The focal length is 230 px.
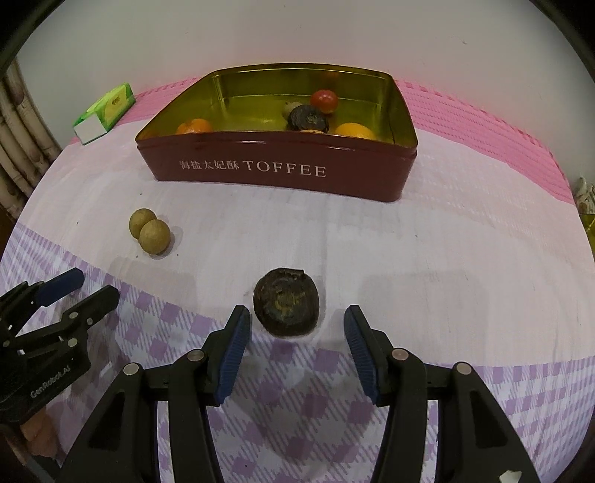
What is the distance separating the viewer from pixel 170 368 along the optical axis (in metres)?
0.07

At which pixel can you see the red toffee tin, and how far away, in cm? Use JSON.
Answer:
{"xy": [282, 169], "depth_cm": 15.7}

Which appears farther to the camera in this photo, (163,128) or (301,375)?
(163,128)

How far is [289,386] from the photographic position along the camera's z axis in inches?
4.27

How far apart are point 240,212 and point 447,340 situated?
16.7 centimetres

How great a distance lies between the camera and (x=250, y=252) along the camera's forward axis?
0.15 m

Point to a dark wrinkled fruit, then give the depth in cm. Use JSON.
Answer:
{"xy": [286, 307], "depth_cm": 11.0}

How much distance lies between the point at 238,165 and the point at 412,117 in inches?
9.04

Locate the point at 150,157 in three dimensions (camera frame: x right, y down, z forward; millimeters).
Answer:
(-130, -85, 163)

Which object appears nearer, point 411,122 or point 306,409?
point 306,409

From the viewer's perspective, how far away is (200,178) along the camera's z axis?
18.0 centimetres

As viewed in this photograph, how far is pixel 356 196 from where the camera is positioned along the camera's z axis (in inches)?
6.51

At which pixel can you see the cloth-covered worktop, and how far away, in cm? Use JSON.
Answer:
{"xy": [446, 238], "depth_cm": 14.6}

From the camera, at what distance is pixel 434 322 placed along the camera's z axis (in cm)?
11.9

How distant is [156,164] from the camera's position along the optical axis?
0.17m

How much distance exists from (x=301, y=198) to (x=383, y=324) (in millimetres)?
105

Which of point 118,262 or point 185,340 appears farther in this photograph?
point 118,262

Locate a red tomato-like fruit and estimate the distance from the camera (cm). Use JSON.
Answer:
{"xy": [324, 101], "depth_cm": 20.4}

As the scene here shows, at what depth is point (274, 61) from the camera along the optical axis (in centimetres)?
30.4

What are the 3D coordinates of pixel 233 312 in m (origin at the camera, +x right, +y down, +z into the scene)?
(-0.032, 0.030, 0.111)

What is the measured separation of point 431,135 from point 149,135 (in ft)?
0.99
